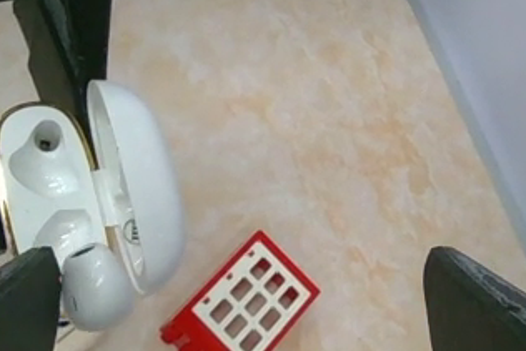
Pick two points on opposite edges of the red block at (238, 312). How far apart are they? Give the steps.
Real span ≈ 6.3 cm
Edges: (208, 282), (273, 347)
Apparent span = √((273 − 208)² + (347 − 282)²) = 92 px
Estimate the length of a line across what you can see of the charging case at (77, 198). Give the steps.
Real span ≈ 4.1 cm
Edges: (4, 217), (173, 174)
Apparent span = √((173 − 4)² + (217 − 174)²) = 174 px
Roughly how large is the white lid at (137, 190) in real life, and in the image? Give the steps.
Real span ≈ 4.9 cm
Edges: (110, 82), (161, 285)
Apparent span = √((161 − 110)² + (285 − 82)²) = 209 px
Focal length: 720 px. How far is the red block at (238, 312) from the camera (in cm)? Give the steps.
Distance from the camera = focal length × real span / apparent span = 720 × 6.3 / 92 = 49.3 cm
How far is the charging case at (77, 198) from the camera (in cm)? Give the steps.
Distance from the camera = focal length × real span / apparent span = 720 × 4.1 / 174 = 17.0 cm
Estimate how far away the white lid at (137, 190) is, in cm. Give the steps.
Distance from the camera = focal length × real span / apparent span = 720 × 4.9 / 209 = 16.9 cm
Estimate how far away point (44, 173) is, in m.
0.17
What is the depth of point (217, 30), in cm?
61.9
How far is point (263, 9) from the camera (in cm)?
65.0
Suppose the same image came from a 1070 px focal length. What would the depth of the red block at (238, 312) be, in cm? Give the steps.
Distance from the camera = focal length × real span / apparent span = 1070 × 6.3 / 92 = 73.3 cm
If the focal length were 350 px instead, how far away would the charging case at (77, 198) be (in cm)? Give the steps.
Distance from the camera = focal length × real span / apparent span = 350 × 4.1 / 174 = 8.2 cm
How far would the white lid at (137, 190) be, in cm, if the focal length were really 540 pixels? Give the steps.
Distance from the camera = focal length × real span / apparent span = 540 × 4.9 / 209 = 12.7 cm
